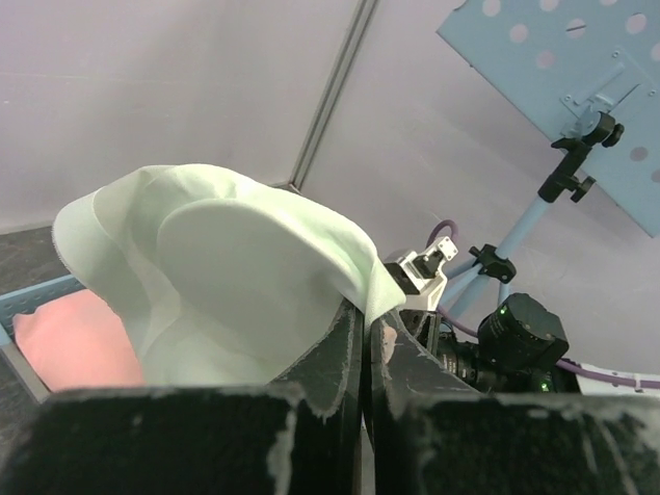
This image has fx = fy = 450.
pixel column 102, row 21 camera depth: 635 millimeters
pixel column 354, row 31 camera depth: 929 millimeters
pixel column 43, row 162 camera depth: 710 millimeters
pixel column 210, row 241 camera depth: 158 millimeters
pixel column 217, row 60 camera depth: 787 millimeters
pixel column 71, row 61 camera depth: 643 millimeters
